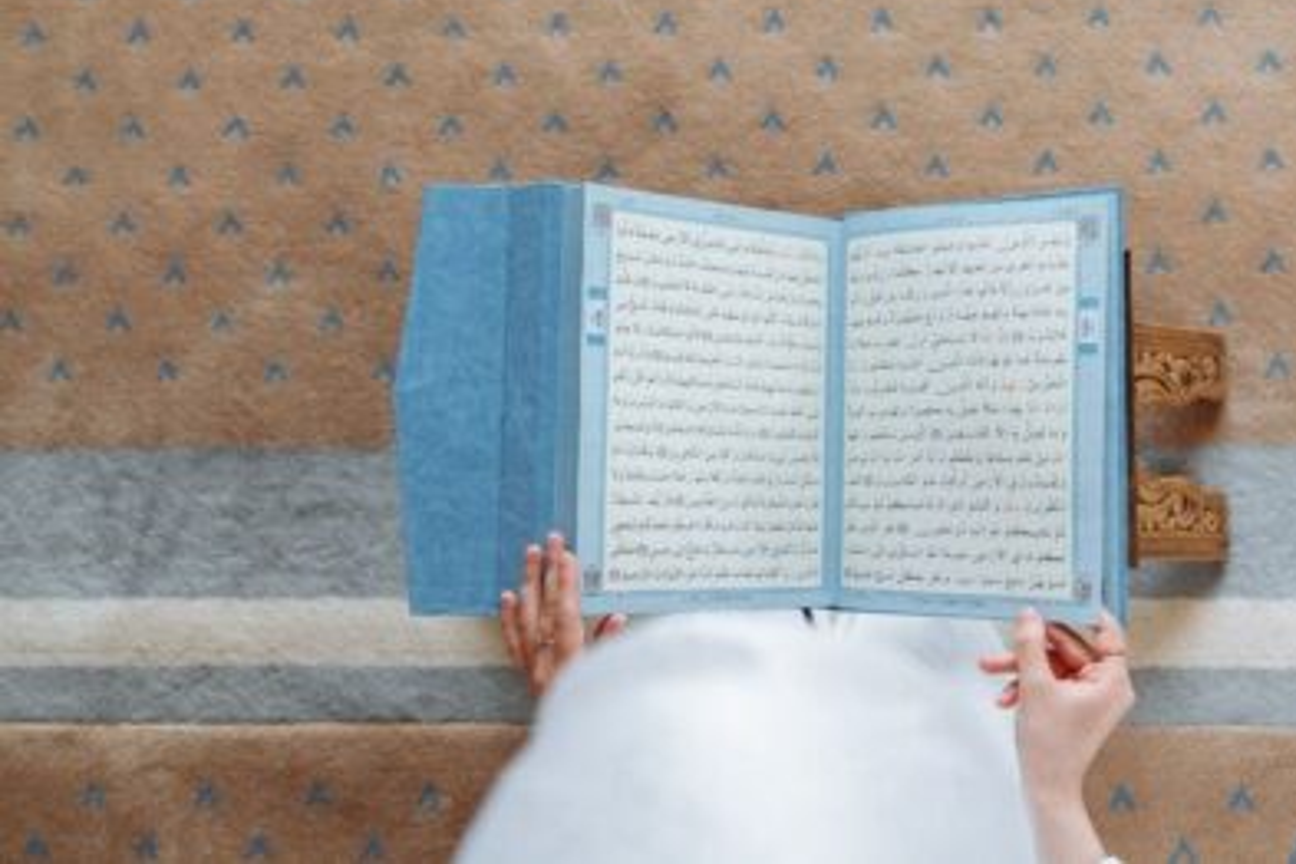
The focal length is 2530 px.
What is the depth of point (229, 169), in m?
1.70
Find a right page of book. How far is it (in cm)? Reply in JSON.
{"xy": [974, 407], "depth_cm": 145.6}
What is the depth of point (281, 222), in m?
1.69
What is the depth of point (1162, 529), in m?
1.57
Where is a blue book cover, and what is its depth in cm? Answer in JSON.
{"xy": [766, 400], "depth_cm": 148.5}
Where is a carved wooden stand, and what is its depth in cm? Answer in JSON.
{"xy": [1175, 420], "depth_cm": 165.3}
